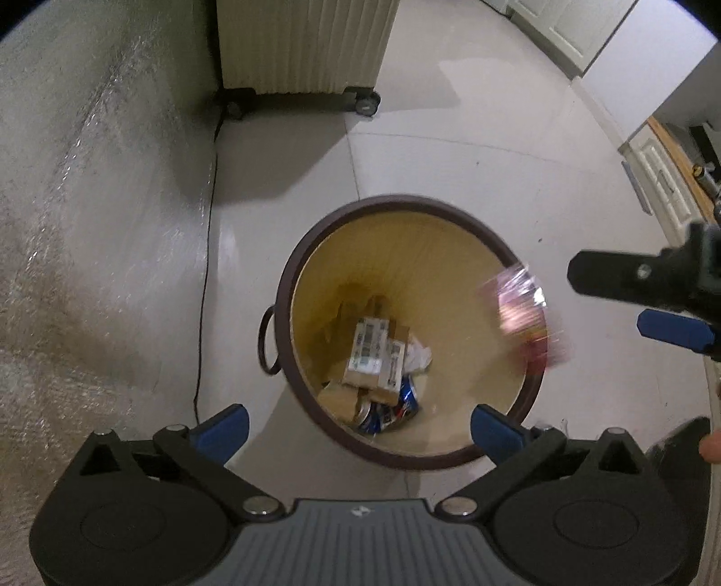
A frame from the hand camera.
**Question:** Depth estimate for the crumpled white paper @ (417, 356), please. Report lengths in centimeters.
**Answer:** About 47.0 centimeters.

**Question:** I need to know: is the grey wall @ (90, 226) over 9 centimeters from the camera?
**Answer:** Yes.

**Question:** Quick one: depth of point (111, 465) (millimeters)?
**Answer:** About 73 millimeters.

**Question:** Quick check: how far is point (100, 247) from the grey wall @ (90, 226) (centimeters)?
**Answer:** About 2.0 centimeters.

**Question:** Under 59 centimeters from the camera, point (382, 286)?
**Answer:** Yes.

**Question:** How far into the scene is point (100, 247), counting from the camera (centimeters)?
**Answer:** About 18.4 centimeters.

